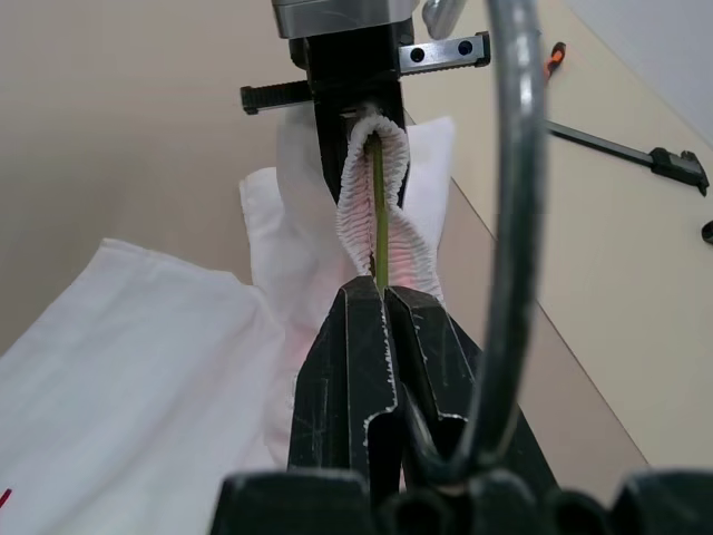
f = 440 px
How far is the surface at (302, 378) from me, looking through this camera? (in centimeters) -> I'd say 6.9 cm.
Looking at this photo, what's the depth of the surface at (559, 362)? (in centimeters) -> Roughly 35.3 cm.
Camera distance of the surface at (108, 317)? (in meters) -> 0.281 m.
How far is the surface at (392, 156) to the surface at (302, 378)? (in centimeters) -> It comes to 9.9 cm.
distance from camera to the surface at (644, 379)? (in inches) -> It's roughly 14.4 in from the lens.
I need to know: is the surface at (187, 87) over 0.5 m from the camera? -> no
